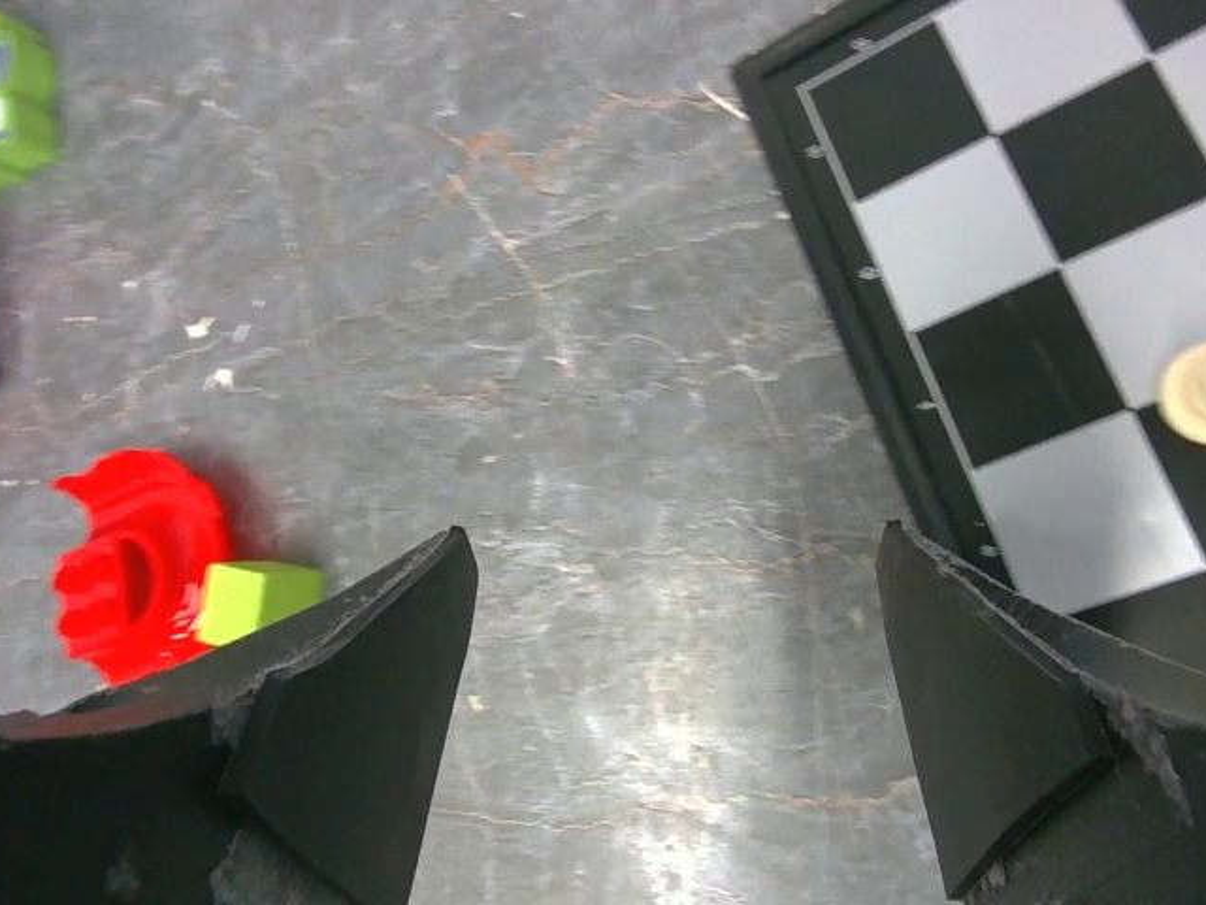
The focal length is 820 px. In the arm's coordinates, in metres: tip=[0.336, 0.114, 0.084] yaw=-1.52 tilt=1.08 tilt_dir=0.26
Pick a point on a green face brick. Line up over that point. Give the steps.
Green face brick: at (257, 592)
Going straight down, the gripper lands at: (777, 556)
Error right in the image ≈ -0.160 m
Error up in the image ≈ -0.010 m
Image right, in the arm's axes = (cos(yaw), sin(yaw)) = (cos(-1.52), sin(-1.52)) = (0.051, -0.999)
Image up, in the arm's axes = (-sin(yaw), cos(yaw)) = (0.999, 0.051)
Move = error right × image right + error up × image up = -0.160 × (0.051, -0.999) + (-0.010) × (0.999, 0.051) = (-0.018, 0.159) m
New position = tip + move = (0.336, 0.114) + (-0.018, 0.159) = (0.318, 0.273) m
Distance to move = √((-0.018)² + 0.159²) = 0.160 m
Lined up before moving (within 0.02 m)? 0.160 ≥ 0.02, so no
